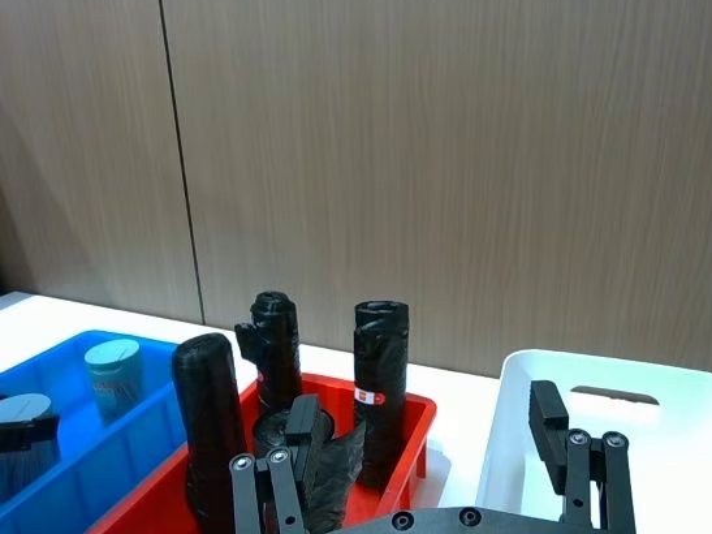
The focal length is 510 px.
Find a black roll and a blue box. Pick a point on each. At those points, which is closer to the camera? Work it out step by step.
Black roll: pixel (203, 365), depth ≈ 35.1 cm
Blue box: pixel (106, 460), depth ≈ 41.5 cm
Compare the depths: 35.1 < 41.5
Closer: black roll
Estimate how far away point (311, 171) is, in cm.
62.3
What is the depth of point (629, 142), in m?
0.51
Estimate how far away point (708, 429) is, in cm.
42.8
